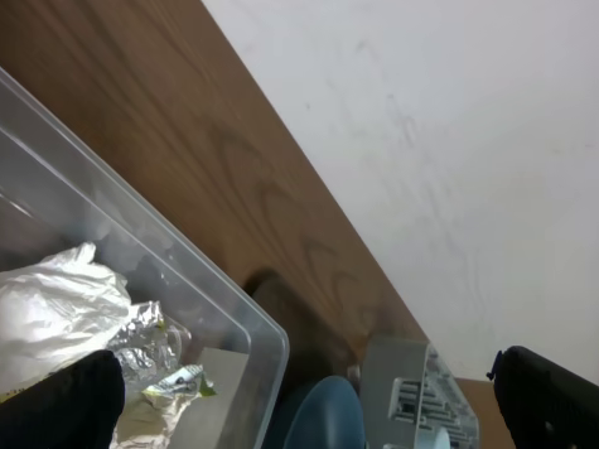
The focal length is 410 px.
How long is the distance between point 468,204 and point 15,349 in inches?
20.37

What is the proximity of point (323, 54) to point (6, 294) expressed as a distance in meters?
0.34

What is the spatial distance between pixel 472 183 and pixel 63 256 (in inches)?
18.03

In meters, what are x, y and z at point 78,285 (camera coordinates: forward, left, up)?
(0.254, 0.137, -0.038)

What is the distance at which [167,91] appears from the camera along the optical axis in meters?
0.36

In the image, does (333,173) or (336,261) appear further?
(336,261)

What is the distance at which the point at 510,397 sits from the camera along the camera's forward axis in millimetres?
86

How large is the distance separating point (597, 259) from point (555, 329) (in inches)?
10.72

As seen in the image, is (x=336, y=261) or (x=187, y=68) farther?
(x=336, y=261)

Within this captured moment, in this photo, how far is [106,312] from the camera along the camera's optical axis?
10.38 inches

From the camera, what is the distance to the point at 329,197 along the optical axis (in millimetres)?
610

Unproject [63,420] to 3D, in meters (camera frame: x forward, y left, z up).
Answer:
(0.077, 0.044, -0.037)

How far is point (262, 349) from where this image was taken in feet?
1.07

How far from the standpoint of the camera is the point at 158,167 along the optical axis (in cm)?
35.2

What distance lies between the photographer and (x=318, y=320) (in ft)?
1.80

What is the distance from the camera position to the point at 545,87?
0.39 m

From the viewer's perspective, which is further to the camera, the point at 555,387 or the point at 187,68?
the point at 187,68
